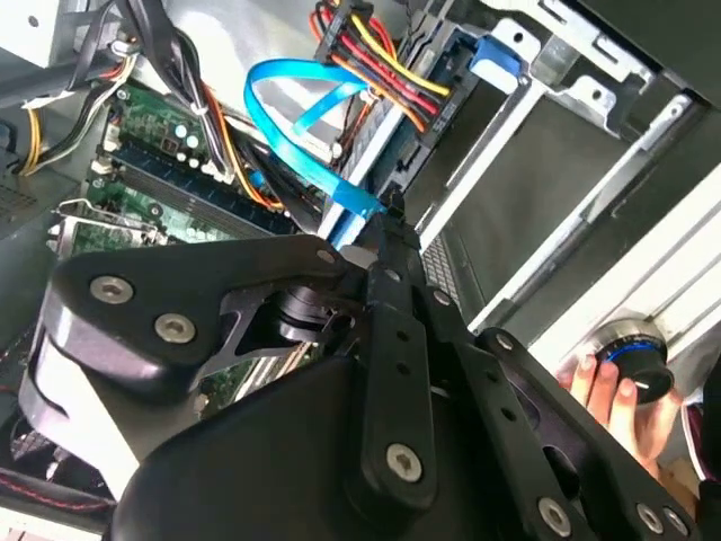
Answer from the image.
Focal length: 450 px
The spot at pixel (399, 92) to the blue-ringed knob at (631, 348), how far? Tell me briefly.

approx 35.4cm

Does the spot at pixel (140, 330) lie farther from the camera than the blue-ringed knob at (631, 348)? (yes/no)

No.

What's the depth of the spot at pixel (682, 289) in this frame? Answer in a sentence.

I'd say 39.2cm.

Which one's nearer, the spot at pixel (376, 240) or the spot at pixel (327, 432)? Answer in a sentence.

The spot at pixel (327, 432) sits closer.

